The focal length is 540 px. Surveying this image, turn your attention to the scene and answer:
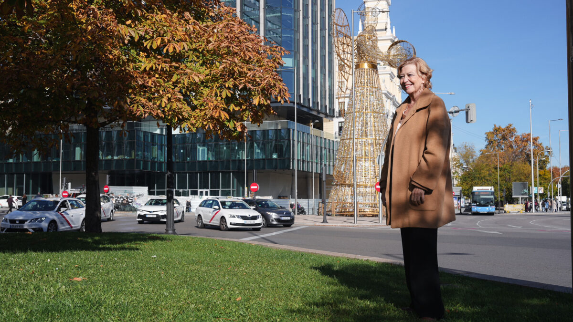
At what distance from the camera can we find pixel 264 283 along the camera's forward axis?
6477 mm

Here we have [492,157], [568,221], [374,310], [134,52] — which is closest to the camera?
[374,310]

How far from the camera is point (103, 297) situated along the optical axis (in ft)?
17.2

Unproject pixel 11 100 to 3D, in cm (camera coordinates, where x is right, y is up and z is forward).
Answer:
(-606, 134, 1191)

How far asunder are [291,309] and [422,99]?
2234 millimetres

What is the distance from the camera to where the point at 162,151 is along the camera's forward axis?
63344 mm

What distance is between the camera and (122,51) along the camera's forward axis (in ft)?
40.1

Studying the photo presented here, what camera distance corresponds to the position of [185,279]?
665 cm

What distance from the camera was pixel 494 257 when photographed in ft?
41.1

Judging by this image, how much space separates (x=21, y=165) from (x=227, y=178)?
80.6 feet

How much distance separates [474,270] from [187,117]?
21.5 ft

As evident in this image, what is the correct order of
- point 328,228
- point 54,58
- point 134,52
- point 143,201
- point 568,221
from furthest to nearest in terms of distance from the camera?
point 143,201 > point 568,221 > point 328,228 > point 134,52 > point 54,58

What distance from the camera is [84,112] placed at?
12930 mm

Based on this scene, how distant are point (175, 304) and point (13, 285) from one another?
206cm

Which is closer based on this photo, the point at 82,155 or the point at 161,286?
the point at 161,286

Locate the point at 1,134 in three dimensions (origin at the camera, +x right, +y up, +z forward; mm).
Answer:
(-6497, 610, 12336)

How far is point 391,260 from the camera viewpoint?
32.3ft

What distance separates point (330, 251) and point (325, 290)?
7.40 m

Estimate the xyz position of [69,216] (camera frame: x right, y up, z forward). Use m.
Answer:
(-7.86, -2.01, 19.62)

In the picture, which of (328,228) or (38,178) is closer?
(328,228)

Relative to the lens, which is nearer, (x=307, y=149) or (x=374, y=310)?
(x=374, y=310)

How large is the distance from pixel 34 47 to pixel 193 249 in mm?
5929

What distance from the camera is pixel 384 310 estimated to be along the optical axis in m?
5.01
